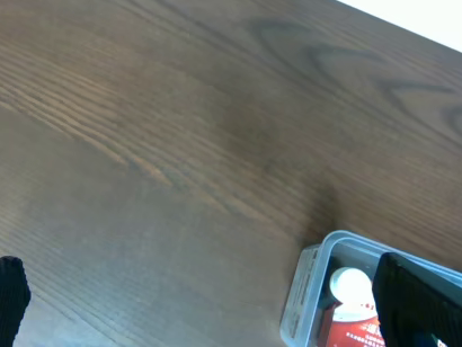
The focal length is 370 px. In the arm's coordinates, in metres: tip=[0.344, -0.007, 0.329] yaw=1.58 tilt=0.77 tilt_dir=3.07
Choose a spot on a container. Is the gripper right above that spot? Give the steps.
Container: pixel (345, 250)
Spot straight below the gripper: (167, 263)
Gap right in the image ≈ 0.167 m
Gap up in the image ≈ 0.013 m
Image right, in the arm's axes = (cos(yaw), sin(yaw)) = (cos(1.58), sin(1.58)) = (-0.009, 1.000)
Image up, in the arm's axes = (-sin(yaw), cos(yaw)) = (-1.000, -0.009)
Move = gap right * image right + gap up * image up = 0.167 * (-0.009, 1.000) + 0.013 * (-1.000, -0.009) = (-0.015, 0.167) m
New position = tip + move = (0.344, -0.007) + (-0.015, 0.167) = (0.329, 0.160) m
Length of the move = sqrt((-0.015)^2 + 0.167^2) = 0.168 m
Lined up (within 0.02 m)? 0.168 >= 0.02, so no
